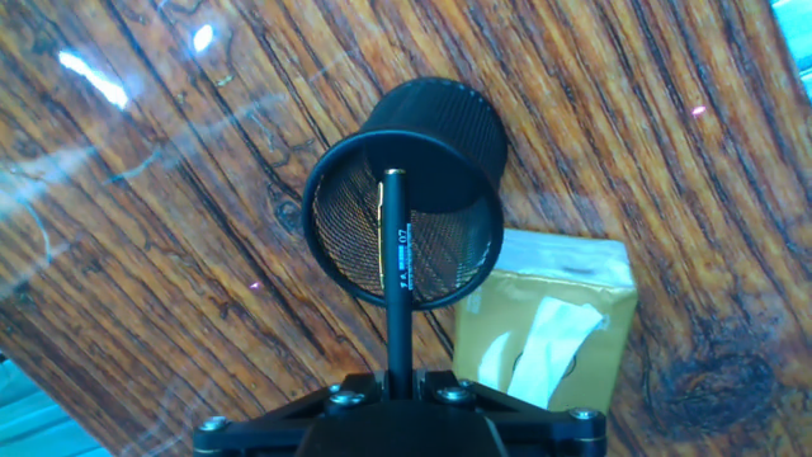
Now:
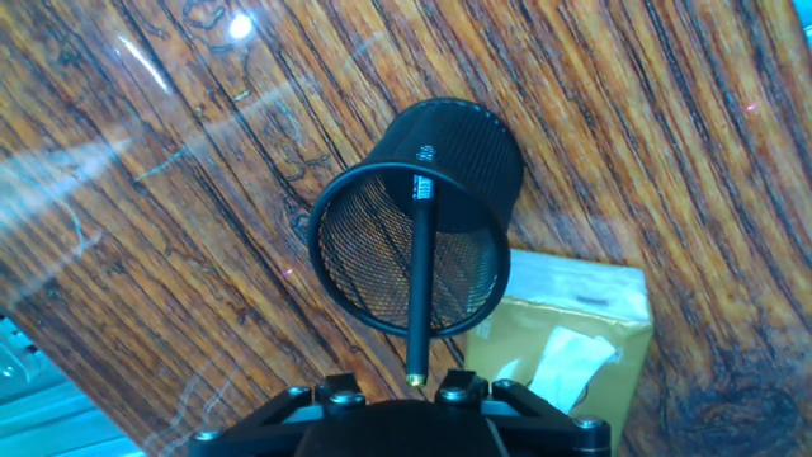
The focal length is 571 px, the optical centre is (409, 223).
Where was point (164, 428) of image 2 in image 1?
[143, 435]
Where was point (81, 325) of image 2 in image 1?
[54, 329]
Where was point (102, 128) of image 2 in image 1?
[78, 120]
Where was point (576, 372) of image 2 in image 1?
[566, 341]
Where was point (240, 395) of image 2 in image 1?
[223, 395]
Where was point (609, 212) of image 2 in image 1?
[590, 187]
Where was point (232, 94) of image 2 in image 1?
[215, 80]
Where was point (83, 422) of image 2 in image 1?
[52, 435]
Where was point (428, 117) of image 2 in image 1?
[415, 94]
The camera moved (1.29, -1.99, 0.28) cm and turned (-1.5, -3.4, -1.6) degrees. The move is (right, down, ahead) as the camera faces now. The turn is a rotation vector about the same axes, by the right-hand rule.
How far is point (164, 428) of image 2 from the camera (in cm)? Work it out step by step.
In image 1: (143, 435)
Lens distortion: small
Corrected for the turn = (143, 435) rotated by (1.5, 3.4, 1.6) degrees = (180, 406)
Shift in y = 406 − 428 = -22 px
Pixels from centre = 406 − 223 = 183 px
Depth = (focal length × move down − pixels from centre × move ahead) ÷ shift = (571 × (-1.99) − 183 × 0.28) ÷ (-22) = (-1136.29 − 51.24) ÷ (-22) = -1187.53 ÷ (-22) = 54.0 cm
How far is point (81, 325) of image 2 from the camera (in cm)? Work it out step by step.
In image 1: (54, 329)
Lens distortion: small
Corrected for the turn = (54, 329) rotated by (1.5, 3.4, 1.6) degrees = (98, 301)
Shift in y = 301 − 325 = -24 px
Pixels from centre = 301 − 223 = 78 px
Depth = (focal length × move down − pixels from centre × move ahead) ÷ shift = (571 × (-1.99) − 78 × 0.28) ÷ (-24) = (-1136.29 − 21.84) ÷ (-24) = -1158.13 ÷ (-24) = 48.3 cm
